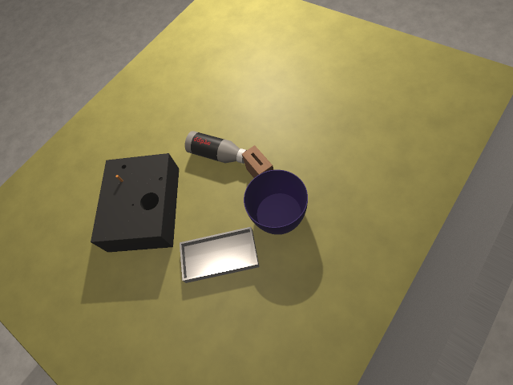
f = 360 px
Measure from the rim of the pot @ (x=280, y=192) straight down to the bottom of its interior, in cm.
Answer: 7.2
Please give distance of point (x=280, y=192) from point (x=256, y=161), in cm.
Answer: 8.2
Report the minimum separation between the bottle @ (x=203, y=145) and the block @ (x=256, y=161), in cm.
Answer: 0.6
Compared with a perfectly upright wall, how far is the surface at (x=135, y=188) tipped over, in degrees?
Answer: 90
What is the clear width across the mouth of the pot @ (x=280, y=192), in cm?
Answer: 11.5
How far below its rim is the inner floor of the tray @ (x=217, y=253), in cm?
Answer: 1.7
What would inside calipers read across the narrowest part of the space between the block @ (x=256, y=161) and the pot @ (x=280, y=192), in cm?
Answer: 0.7
